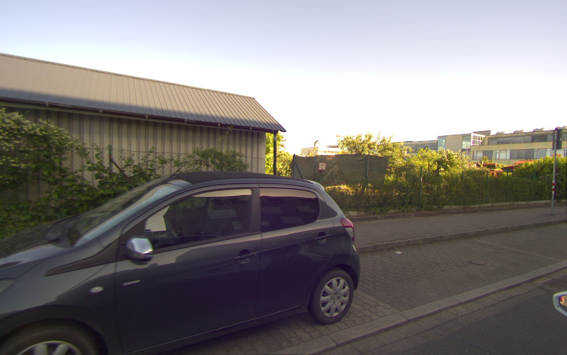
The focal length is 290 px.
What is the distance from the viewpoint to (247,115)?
24.7 feet

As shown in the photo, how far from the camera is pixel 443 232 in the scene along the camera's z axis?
686 cm

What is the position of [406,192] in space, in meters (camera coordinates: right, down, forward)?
(3.90, 0.38, 9.42)

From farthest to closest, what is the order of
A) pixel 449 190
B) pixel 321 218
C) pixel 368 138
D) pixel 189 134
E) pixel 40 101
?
1. pixel 368 138
2. pixel 449 190
3. pixel 189 134
4. pixel 40 101
5. pixel 321 218

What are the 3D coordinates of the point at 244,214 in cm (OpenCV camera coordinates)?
(-37, 29, 259)

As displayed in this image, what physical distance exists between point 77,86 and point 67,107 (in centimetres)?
85

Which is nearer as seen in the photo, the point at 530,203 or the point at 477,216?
the point at 477,216

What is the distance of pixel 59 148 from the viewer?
5.03 metres

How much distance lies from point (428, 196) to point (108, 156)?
31.8 ft

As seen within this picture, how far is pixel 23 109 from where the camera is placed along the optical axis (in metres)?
5.24

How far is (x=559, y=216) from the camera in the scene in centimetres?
1043

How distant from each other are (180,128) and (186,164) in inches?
31.4

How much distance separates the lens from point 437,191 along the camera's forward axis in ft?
33.1

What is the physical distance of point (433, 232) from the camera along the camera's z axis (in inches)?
266

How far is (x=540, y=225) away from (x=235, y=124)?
388 inches

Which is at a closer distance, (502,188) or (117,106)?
(117,106)

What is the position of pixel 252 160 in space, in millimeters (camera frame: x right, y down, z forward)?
(-870, -484, 7532)

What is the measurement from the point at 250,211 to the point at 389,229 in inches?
202

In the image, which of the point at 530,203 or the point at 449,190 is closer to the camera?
the point at 449,190

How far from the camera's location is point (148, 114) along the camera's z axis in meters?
5.78

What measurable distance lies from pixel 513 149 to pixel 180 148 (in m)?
94.3

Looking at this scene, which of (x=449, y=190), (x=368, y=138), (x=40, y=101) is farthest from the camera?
(x=368, y=138)

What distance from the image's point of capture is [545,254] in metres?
5.94
